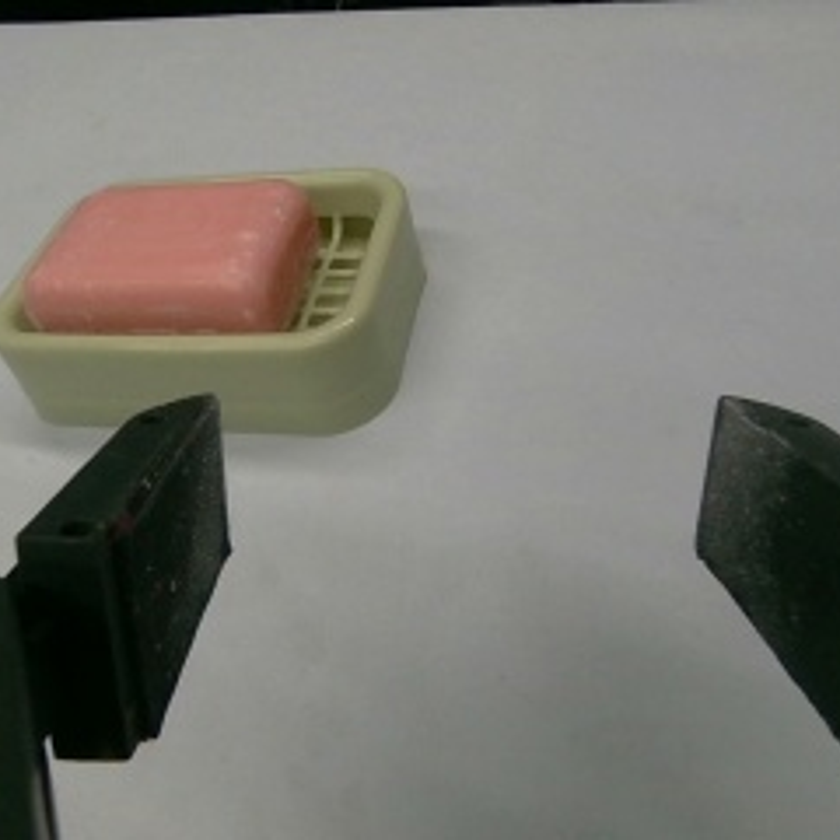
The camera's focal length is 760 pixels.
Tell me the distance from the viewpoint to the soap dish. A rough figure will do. about 201 millimeters
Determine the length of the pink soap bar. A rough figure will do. about 79 millimeters
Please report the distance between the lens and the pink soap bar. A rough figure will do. about 209 millimeters
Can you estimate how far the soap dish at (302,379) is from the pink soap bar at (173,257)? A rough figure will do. about 51 millimeters
